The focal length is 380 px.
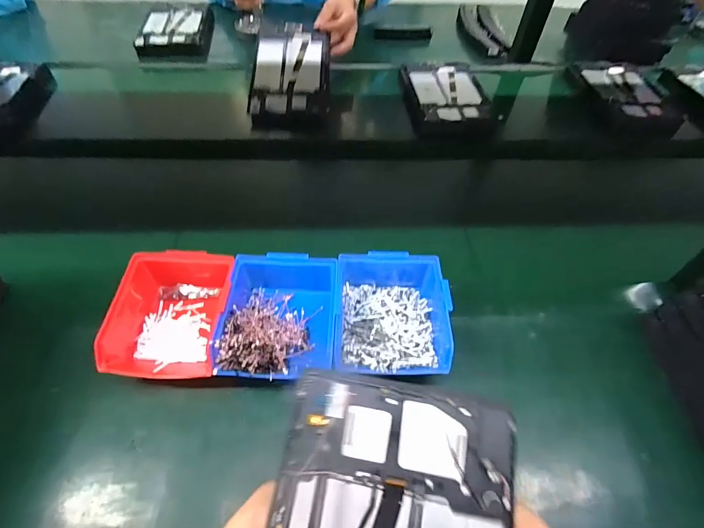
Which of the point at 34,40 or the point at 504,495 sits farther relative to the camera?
the point at 34,40

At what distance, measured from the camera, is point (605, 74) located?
0.871 metres

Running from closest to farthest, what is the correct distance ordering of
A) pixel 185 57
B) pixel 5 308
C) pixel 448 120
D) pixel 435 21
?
pixel 5 308 < pixel 448 120 < pixel 185 57 < pixel 435 21

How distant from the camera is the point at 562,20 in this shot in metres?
1.114

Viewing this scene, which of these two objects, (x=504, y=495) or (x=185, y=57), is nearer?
(x=504, y=495)

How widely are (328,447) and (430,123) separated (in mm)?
637

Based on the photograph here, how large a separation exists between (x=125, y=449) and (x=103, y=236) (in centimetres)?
38.6

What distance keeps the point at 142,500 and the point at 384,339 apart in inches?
11.00

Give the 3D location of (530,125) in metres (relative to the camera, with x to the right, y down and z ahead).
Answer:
(0.585, -0.455, 1.237)

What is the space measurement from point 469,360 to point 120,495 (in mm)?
373

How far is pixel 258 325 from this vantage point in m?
0.418

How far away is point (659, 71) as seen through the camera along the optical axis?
3.018 ft

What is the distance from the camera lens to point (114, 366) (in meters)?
0.393

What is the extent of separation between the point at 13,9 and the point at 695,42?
202.7cm

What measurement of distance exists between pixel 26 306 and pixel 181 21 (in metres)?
0.782

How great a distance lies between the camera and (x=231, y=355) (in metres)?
0.386

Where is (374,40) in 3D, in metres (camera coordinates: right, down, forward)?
(0.056, -0.563, 0.950)

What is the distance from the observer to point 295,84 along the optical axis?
2.474 ft

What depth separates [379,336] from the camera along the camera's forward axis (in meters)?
0.428

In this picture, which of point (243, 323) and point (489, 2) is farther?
point (489, 2)

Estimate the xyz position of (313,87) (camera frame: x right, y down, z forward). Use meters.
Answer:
(-0.077, -0.357, 0.759)

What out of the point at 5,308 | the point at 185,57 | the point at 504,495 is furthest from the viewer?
the point at 185,57

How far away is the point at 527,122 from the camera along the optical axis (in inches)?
48.87
